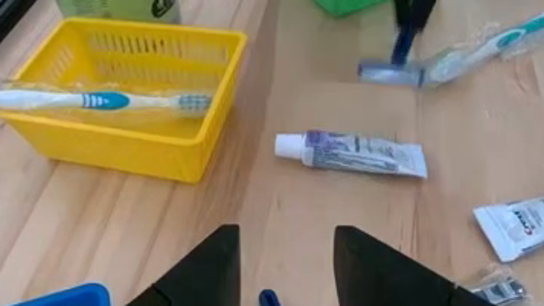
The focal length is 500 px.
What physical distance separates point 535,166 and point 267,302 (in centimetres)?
20.4

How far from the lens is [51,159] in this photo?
36.0cm

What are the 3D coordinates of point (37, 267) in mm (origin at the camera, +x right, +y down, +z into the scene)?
(-148, 72, 299)

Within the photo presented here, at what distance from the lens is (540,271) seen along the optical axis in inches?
11.32

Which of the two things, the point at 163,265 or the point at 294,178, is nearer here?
the point at 163,265

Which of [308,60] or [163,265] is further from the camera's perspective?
[308,60]

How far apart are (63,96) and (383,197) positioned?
224 millimetres

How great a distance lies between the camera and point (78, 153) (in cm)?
34.0

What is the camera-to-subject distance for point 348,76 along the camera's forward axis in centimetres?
40.8

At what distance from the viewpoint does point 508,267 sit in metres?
0.290

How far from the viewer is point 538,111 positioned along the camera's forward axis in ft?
1.223

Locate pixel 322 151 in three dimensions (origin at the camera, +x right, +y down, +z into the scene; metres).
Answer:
(0.033, -0.001, 0.331)

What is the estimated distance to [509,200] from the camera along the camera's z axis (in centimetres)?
32.1

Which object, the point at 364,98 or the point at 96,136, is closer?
the point at 96,136

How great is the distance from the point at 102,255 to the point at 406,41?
25.5 centimetres

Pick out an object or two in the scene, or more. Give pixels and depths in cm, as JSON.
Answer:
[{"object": "toothbrush", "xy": [96, 102], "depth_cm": 33.7}]

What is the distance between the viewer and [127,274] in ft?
0.965

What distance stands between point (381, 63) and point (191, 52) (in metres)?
0.158
